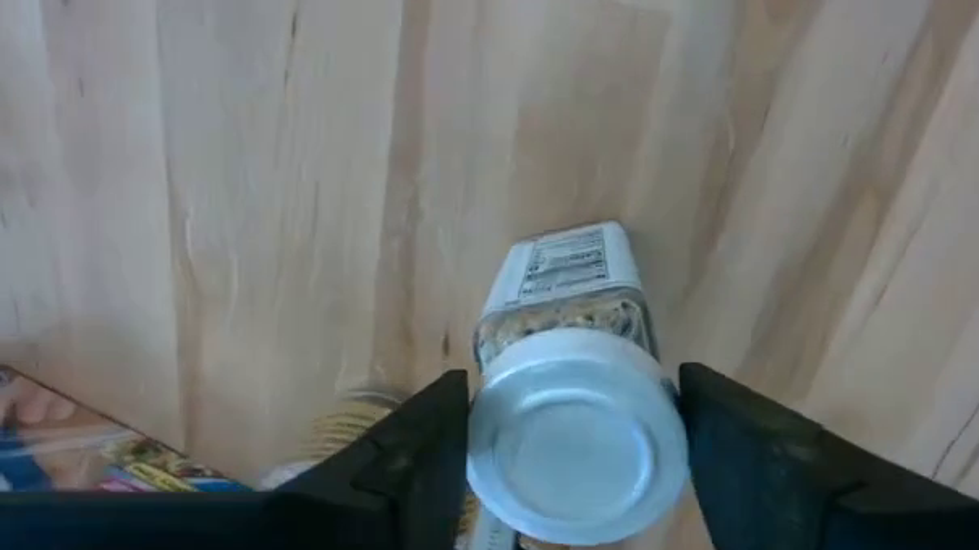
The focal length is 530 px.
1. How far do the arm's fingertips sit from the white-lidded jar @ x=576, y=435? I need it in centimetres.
1.8 cm
